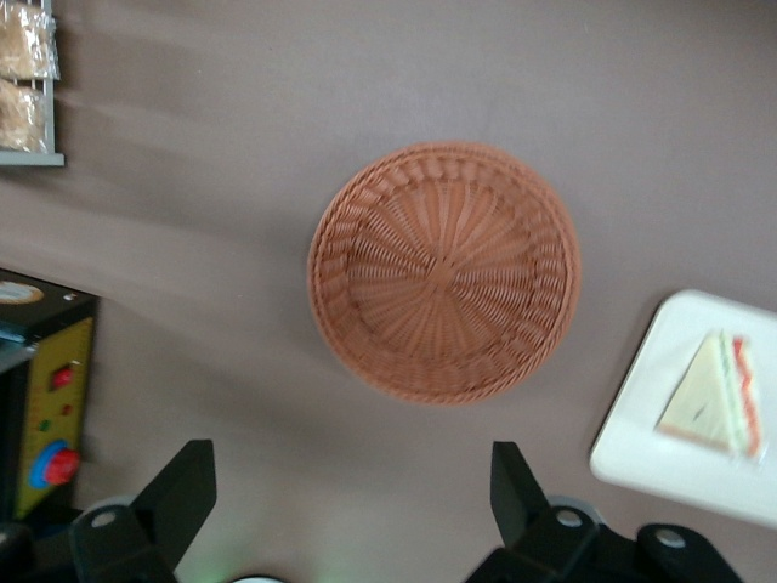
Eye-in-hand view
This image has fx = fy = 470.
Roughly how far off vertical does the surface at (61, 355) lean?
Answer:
2 degrees
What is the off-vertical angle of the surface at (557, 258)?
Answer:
28 degrees
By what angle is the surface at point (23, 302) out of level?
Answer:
90 degrees
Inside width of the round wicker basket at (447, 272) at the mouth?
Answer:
27 centimeters
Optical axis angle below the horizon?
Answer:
75 degrees
